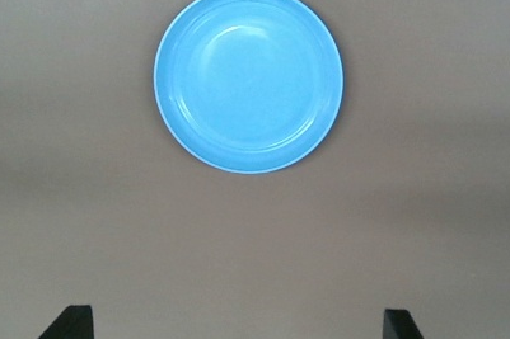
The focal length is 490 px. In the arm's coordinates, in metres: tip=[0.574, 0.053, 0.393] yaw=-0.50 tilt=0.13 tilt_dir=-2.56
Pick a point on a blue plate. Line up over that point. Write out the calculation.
Blue plate: at (248, 70)
Where the gripper would land: (283, 112)
Offset right in the image ≈ -0.037 m
Offset up in the image ≈ 0.046 m
Image right, in the arm's axes = (cos(yaw), sin(yaw)) = (cos(-0.50), sin(-0.50)) = (0.878, -0.479)
Image up, in the arm's axes = (-sin(yaw), cos(yaw)) = (0.479, 0.878)
Move = offset right × image right + offset up × image up = -0.037 × (0.878, -0.479) + 0.046 × (0.479, 0.878) = (-0.010, 0.058) m
Goal = tip + move = (0.574, 0.053) + (-0.010, 0.058) = (0.564, 0.111) m
Distance to move = √((-0.010)² + 0.058²) = 0.059 m
Lined up before the move (within 0.02 m)? 0.059 ≥ 0.02, so no
